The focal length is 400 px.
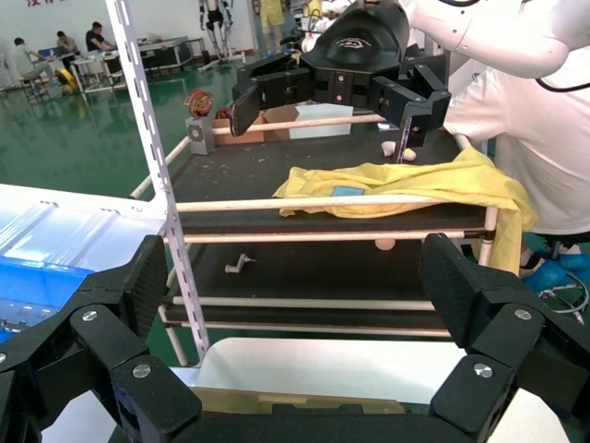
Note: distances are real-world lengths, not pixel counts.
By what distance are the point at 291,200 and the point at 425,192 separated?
0.390 m

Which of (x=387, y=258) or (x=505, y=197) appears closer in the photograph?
(x=505, y=197)

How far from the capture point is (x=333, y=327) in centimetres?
149.2

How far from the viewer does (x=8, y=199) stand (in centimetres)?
68.6

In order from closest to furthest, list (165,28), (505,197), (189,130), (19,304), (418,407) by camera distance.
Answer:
1. (19,304)
2. (418,407)
3. (505,197)
4. (189,130)
5. (165,28)

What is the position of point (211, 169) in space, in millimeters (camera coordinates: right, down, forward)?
(-334, -206, 1581)

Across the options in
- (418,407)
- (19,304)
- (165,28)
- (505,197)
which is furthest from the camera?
(165,28)

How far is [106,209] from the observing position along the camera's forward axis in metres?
0.680

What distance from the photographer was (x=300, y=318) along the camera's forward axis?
1.528 meters

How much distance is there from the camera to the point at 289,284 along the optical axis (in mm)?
1618

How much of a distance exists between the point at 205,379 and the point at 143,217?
324 millimetres

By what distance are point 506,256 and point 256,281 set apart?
89.8 centimetres

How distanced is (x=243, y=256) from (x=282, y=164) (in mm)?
437

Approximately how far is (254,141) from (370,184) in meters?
0.731

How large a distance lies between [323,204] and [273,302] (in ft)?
1.807

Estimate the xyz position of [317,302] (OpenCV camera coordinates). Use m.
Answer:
(0.083, 0.309, 1.538)

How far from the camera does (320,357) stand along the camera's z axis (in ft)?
2.595

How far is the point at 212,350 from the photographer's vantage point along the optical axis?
79.2 centimetres

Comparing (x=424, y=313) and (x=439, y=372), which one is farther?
(x=424, y=313)

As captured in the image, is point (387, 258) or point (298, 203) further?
point (387, 258)

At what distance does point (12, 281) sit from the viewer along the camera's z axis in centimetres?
45.0

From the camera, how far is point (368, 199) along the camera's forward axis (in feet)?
3.810

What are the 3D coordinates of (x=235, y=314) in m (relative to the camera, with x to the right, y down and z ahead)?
(-0.235, 0.364, 1.557)
